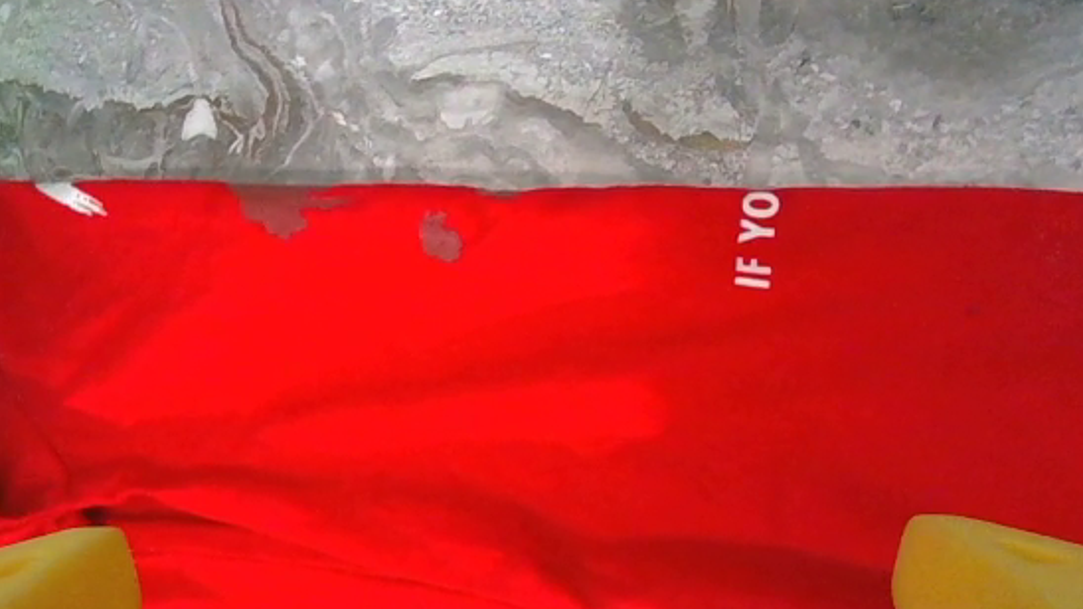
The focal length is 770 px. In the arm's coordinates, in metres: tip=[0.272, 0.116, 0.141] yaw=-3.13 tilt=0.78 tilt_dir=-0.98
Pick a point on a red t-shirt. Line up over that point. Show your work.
Red t-shirt: at (467, 386)
Spot straight below the gripper: (742, 480)
Offset right in the picture ≈ -0.082 m
Offset up in the picture ≈ 0.027 m
Picture right, in the arm's axes = (cos(yaw), sin(yaw)) = (cos(-3.13), sin(-3.13)) = (-1.000, -0.012)
Picture up, in the arm's axes = (-sin(yaw), cos(yaw)) = (0.012, -1.000)
Move = offset right × picture right + offset up × picture up = -0.082 × (-1.000, -0.012) + 0.027 × (0.012, -1.000) = (0.082, -0.026) m
New position = tip + move = (0.272, 0.116) + (0.082, -0.026) = (0.354, 0.090) m
Distance to move = √(0.082² + (-0.026)²) = 0.086 m
Already lined up (within 0.02 m)? 0.086 ≥ 0.02, so no
